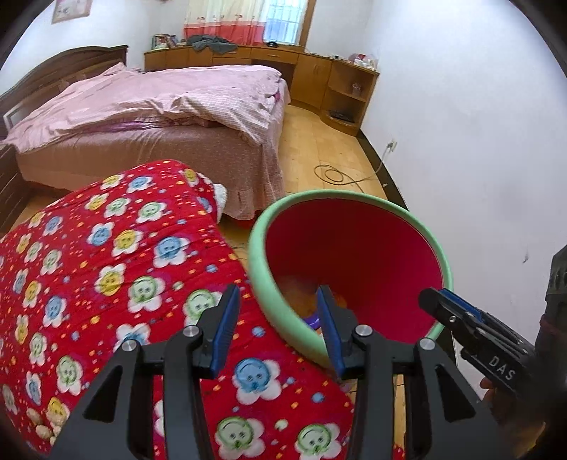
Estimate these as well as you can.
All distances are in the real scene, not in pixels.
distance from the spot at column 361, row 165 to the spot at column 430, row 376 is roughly 73.0 inches
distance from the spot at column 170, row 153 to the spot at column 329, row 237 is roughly 25.3 inches
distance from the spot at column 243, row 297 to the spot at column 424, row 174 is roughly 49.9 inches
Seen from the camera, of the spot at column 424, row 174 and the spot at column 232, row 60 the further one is the spot at column 232, row 60.
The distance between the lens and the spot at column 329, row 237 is 13.5 inches.
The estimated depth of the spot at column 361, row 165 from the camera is 66.1 inches.
